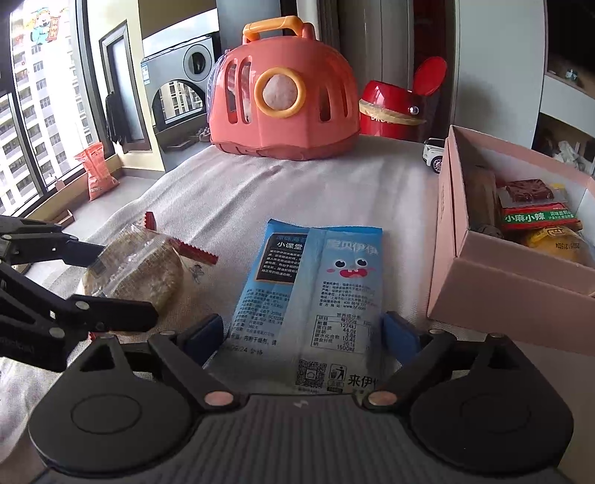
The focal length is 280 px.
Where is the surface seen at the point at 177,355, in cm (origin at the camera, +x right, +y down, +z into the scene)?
(-3.7, 3.1, 7.2)

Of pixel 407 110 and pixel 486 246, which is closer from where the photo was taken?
pixel 486 246

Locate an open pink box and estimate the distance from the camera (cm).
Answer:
[501,283], 11.5 cm

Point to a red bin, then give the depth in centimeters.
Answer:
(398, 104), 79.4 centimeters

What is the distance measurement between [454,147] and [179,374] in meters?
0.23

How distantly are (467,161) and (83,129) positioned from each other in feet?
8.02

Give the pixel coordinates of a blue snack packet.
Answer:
(315, 283)

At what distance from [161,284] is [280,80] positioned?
23.9 centimetres

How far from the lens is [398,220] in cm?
22.9

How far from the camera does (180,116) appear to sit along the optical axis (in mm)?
1267

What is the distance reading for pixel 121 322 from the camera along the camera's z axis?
4.98 inches

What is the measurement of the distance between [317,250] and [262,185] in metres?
0.13

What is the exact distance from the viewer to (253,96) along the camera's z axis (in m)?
0.28

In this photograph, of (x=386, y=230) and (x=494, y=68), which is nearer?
(x=386, y=230)

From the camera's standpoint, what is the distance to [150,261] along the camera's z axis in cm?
15.4

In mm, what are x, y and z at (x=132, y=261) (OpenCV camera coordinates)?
(-109, 6, 156)

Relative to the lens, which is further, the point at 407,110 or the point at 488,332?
the point at 407,110

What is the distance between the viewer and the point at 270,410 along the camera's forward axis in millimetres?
53

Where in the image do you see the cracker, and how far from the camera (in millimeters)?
[137,271], 149 millimeters

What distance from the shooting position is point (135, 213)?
273 mm

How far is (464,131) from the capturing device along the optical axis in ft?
0.75
